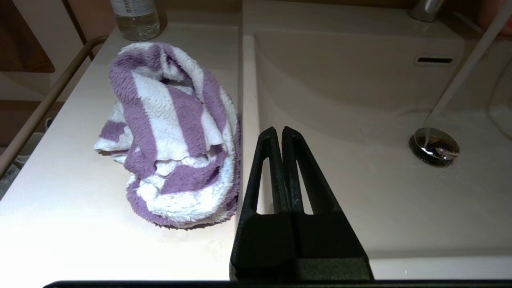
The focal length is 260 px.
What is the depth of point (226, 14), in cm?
50.8
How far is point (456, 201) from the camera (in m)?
0.305
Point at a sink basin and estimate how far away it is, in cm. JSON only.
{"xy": [360, 100], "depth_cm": 40.9}
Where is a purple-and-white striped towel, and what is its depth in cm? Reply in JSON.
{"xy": [172, 132], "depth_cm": 22.2}
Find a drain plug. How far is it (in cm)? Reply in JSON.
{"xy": [436, 145], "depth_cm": 34.7}
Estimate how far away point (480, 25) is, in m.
0.395
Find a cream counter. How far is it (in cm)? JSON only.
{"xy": [60, 200], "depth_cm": 23.5}
